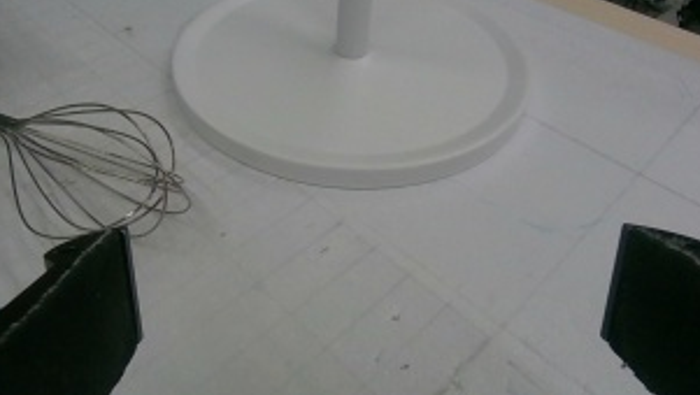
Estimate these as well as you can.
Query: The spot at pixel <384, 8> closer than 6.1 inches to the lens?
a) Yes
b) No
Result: b)
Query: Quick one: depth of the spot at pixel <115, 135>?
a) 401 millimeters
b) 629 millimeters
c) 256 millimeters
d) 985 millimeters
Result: c)
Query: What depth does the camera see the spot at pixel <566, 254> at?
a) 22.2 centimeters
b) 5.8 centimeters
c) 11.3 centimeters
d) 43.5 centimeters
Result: a)
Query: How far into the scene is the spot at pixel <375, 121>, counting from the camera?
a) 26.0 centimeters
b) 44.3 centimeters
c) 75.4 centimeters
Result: a)
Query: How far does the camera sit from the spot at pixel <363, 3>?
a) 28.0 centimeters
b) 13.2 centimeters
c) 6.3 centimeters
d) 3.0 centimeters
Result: a)
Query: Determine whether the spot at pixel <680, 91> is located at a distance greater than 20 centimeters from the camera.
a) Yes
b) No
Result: a)
